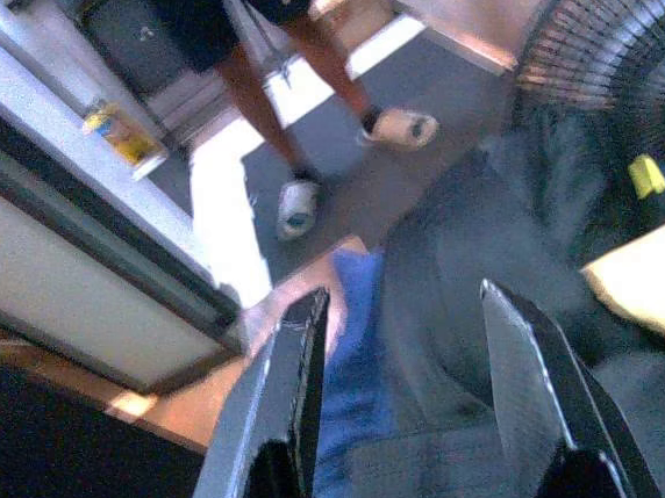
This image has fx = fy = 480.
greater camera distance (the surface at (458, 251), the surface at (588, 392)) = The surface at (458, 251).
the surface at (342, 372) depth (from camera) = 0.328m.
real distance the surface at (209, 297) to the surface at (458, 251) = 0.942m.
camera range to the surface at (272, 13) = 1.028m.
